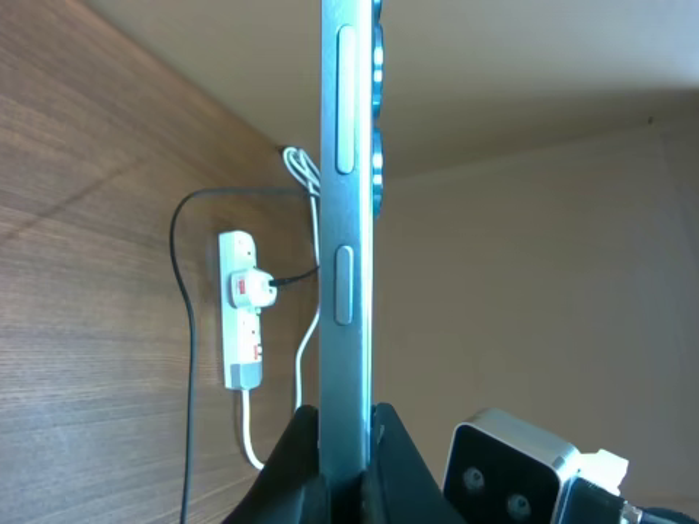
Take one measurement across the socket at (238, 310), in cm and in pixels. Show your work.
Actual span ≈ 4.8 cm
Edges: (222, 311), (258, 309)
Span in pixels = sqrt((258 - 222)^2 + (311 - 309)^2) = 36 px
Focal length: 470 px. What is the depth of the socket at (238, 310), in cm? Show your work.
Distance from the camera = focal length * actual span / span in pixels = 470 * 4.8 / 36 = 62.7 cm
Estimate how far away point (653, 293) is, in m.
0.809
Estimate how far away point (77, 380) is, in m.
0.398
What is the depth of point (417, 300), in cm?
94.4
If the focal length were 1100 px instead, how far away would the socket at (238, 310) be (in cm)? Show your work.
Distance from the camera = focal length * actual span / span in pixels = 1100 * 4.8 / 36 = 146.7 cm
